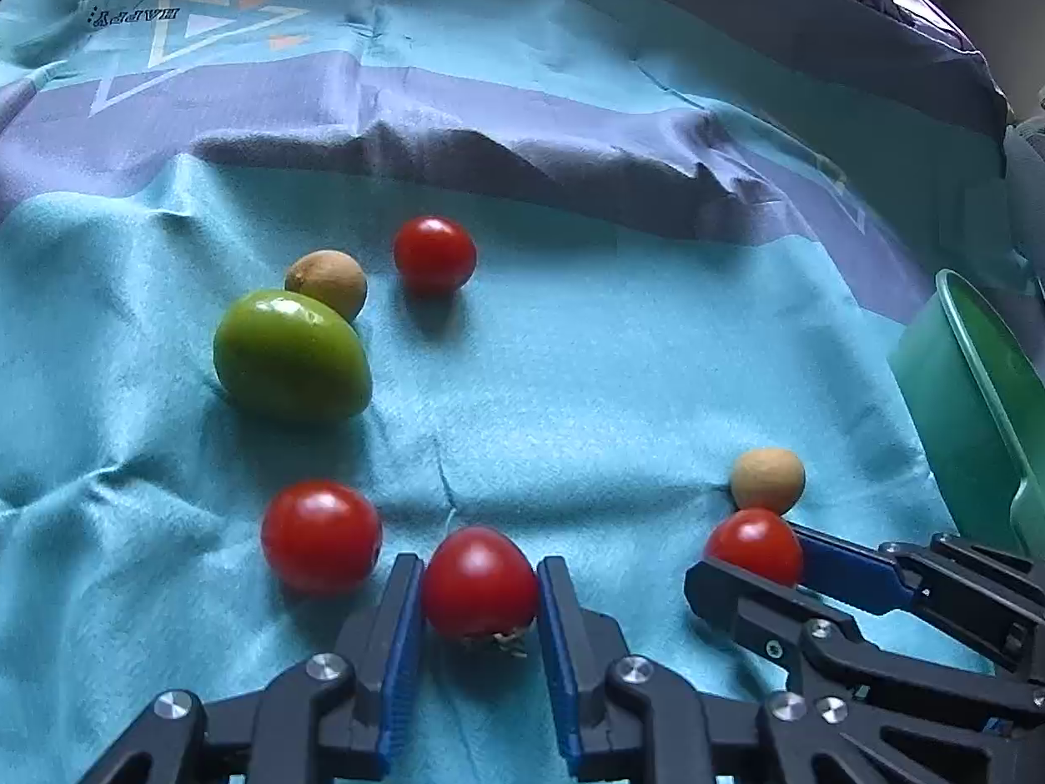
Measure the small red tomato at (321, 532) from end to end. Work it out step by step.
Real size ≈ 2.6 cm
Opposite edges: (321, 480), (321, 594)
Apparent size = 594 - 480 = 114 px
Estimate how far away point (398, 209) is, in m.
0.171
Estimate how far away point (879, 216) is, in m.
0.416
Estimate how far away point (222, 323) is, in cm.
11.6
